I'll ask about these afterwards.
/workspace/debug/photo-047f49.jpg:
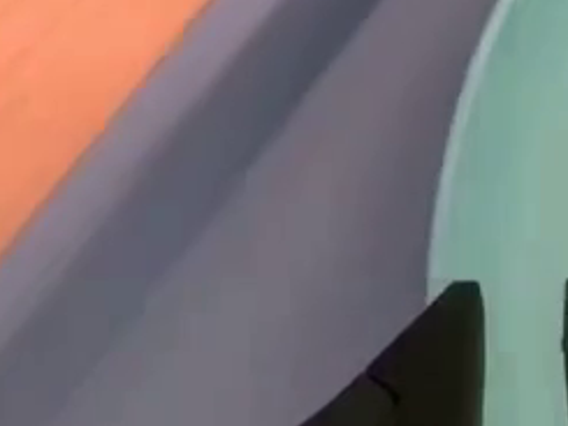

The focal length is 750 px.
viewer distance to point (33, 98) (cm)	15.5
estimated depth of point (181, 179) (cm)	14.1
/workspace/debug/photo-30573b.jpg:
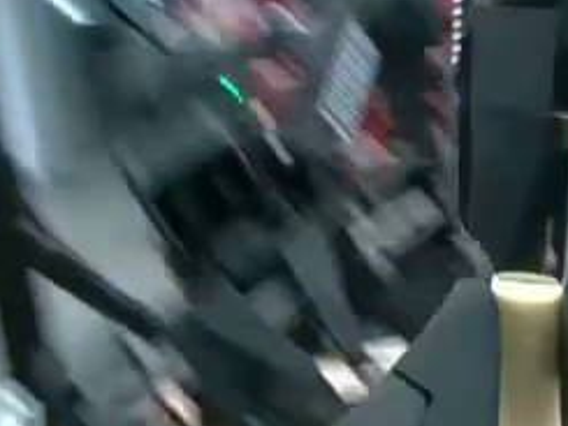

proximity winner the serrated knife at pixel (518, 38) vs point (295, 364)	serrated knife at pixel (518, 38)
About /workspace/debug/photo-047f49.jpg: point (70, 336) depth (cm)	14.4
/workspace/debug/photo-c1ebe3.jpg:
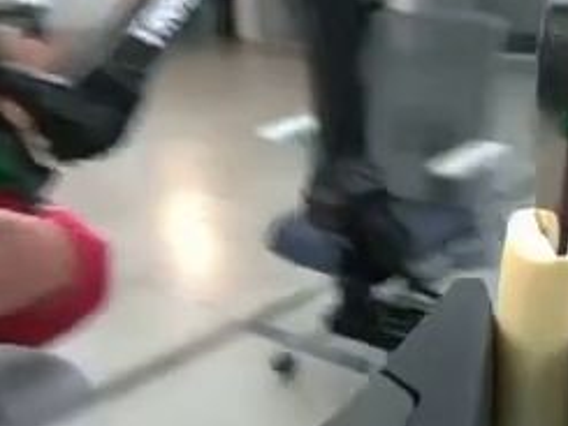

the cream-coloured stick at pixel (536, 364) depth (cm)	8.4
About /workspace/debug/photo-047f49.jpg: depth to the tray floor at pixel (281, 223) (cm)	15.3
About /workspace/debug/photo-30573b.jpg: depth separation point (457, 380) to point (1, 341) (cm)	61.0
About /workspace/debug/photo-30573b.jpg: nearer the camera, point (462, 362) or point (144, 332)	point (462, 362)
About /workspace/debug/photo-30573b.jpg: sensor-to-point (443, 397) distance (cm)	6.7
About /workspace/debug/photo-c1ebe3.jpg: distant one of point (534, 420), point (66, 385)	point (66, 385)
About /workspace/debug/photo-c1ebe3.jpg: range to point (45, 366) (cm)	88.0
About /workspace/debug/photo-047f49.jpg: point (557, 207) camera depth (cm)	14.2
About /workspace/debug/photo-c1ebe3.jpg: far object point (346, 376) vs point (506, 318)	point (346, 376)
